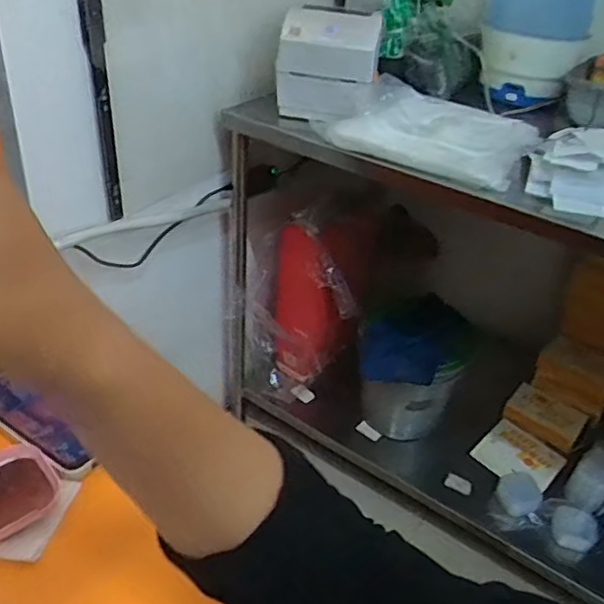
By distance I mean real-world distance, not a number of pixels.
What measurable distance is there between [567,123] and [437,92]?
302 millimetres

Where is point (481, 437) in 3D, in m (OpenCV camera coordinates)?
(0.471, 0.355, 1.591)

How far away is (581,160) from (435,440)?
2.702 ft

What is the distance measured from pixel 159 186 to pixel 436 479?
3.121 feet

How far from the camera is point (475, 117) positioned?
3.791 ft

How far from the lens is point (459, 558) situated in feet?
5.134

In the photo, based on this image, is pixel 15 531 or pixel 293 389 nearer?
pixel 15 531

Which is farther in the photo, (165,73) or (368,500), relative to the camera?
(368,500)

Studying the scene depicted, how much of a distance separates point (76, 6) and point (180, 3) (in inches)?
9.11

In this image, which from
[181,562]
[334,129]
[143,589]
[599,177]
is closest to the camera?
[181,562]

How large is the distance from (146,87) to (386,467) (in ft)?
3.402

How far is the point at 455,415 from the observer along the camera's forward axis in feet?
5.023

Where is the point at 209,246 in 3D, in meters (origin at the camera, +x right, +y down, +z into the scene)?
(-0.212, -0.127, 1.385)

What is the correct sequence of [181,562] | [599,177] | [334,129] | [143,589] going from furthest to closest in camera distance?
[334,129] > [599,177] > [143,589] > [181,562]

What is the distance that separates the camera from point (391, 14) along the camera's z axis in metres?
1.225

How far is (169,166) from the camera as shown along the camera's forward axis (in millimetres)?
1166

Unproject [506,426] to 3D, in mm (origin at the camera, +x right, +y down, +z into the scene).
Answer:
(547, 334, 1622)

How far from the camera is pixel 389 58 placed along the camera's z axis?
1.250 meters

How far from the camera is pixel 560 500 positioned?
1.473 metres

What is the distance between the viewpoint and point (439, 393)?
1.459 metres

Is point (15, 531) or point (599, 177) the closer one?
point (15, 531)

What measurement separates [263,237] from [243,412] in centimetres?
50.7

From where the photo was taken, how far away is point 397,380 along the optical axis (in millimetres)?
1467
